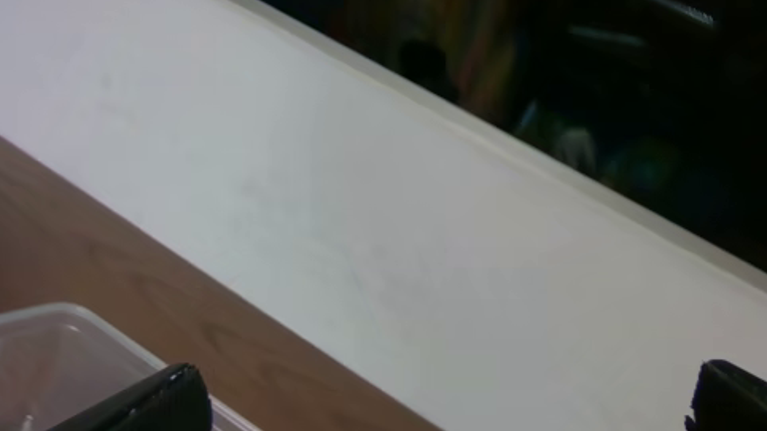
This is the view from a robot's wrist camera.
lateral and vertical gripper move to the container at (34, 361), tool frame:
left 299 mm, then down 181 mm
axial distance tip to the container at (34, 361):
221 mm
